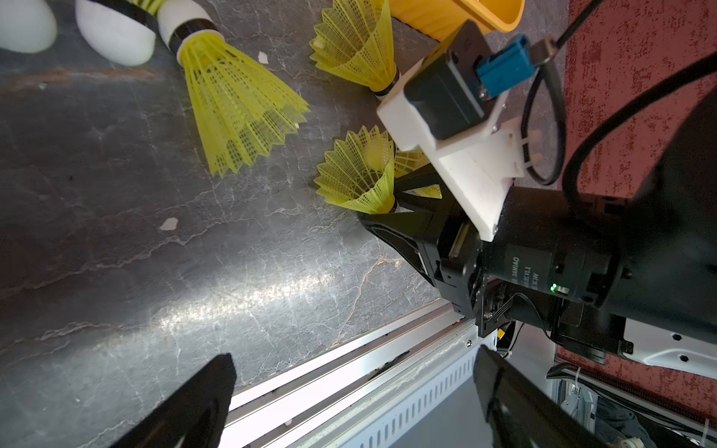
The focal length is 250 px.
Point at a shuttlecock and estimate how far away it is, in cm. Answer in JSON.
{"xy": [354, 181], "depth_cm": 20.8}
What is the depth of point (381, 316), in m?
0.26
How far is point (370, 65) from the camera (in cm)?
17.4
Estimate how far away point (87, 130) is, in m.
0.12
